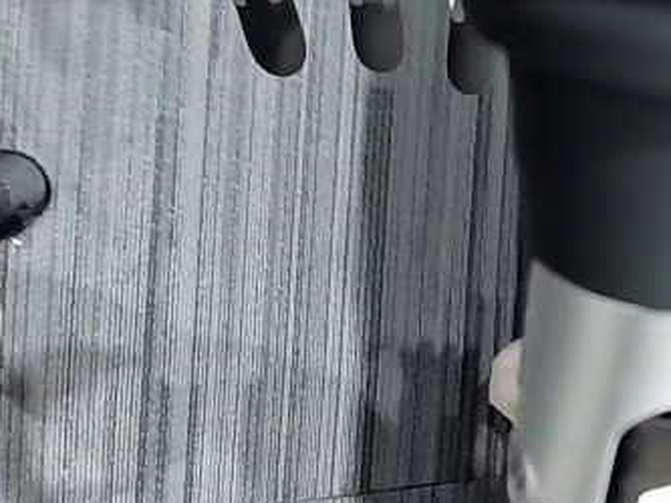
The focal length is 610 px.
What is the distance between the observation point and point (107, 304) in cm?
61.8

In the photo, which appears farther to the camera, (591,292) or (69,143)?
(69,143)

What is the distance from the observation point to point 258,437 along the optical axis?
0.665m

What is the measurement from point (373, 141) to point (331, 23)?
0.129 metres

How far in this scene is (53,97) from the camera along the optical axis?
599mm

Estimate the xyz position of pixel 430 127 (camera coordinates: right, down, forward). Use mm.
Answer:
(110, -143, 693)

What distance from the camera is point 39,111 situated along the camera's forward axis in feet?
1.960

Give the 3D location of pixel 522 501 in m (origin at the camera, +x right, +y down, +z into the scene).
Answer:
(0.023, 0.032, 0.073)

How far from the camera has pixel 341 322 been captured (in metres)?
0.681

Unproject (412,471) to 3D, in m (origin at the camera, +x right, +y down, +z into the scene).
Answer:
(0.092, 0.263, 0.719)

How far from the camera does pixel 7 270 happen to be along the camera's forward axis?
0.599m

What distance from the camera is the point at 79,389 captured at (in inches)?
24.21

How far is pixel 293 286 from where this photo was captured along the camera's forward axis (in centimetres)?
66.3

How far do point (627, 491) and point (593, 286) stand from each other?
0.086 feet

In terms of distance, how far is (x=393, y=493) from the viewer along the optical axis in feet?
2.344

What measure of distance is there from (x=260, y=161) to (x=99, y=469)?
33.2 centimetres

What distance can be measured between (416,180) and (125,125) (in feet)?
0.970

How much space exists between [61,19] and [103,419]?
1.202ft

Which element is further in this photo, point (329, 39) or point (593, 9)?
point (329, 39)

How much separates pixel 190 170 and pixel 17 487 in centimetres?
32.7

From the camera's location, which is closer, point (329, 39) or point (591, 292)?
point (591, 292)
